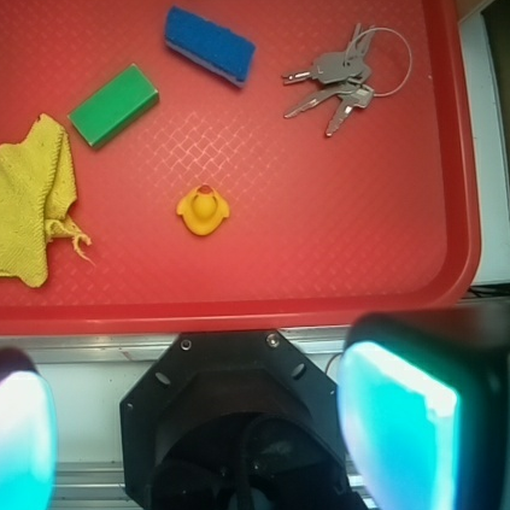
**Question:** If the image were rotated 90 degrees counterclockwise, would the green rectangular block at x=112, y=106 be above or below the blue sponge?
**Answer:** below

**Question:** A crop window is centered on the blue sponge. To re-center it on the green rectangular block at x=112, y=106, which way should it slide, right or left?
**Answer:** left

